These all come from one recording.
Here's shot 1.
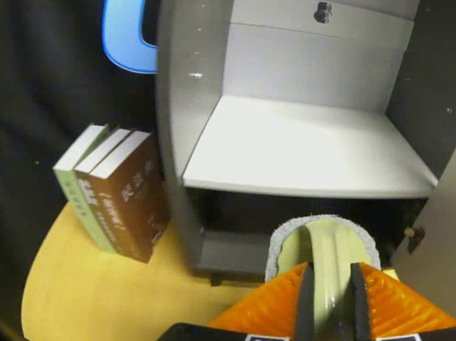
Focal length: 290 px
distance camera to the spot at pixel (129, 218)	517 millimeters
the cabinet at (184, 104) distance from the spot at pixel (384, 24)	430 millimeters
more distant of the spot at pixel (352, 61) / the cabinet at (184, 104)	the spot at pixel (352, 61)
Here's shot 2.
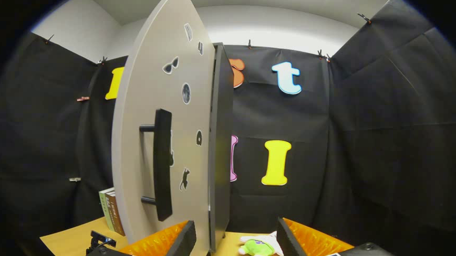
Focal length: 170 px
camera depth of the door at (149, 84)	186 millimeters
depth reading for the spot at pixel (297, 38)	1023 millimeters
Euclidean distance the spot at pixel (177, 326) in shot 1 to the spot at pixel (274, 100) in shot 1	542 millimeters
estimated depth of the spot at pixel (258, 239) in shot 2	527 millimeters
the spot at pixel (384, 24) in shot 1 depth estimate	415 millimeters
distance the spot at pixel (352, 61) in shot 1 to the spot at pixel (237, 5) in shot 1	268 millimeters
